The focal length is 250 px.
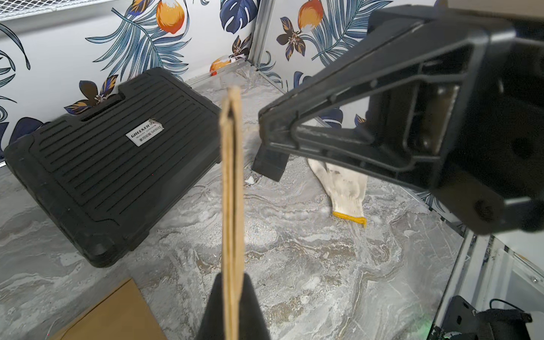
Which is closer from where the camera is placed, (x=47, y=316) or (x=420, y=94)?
(x=420, y=94)

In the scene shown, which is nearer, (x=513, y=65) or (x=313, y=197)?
(x=513, y=65)

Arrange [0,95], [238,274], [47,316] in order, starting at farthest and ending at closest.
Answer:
[0,95] → [47,316] → [238,274]

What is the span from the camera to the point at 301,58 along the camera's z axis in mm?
770

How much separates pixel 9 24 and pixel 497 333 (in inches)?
32.33

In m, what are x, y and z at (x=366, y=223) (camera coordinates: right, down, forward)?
(0.196, 0.103, 0.588)

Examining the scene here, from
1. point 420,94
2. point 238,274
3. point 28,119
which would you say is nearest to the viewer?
point 238,274

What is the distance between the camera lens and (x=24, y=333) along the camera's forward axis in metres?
0.32

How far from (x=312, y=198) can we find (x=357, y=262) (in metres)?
0.14

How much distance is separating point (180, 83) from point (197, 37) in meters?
0.17

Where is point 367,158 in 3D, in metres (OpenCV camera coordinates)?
(0.041, -0.005, 0.119)

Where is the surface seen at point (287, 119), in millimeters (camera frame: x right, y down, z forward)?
(6, -21, 112)

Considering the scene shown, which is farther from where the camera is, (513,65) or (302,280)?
(302,280)

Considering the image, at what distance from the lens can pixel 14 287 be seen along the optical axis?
0.34 m

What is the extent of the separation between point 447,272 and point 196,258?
19.88 inches

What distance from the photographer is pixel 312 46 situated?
2.382ft

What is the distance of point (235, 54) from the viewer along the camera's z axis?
32.15 inches

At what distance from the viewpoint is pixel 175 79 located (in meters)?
0.57

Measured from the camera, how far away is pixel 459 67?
0.327 feet

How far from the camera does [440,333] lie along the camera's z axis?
50.5cm

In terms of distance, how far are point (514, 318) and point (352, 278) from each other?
0.20 m

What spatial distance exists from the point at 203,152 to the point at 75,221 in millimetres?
235

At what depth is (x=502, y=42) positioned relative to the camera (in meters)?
0.10
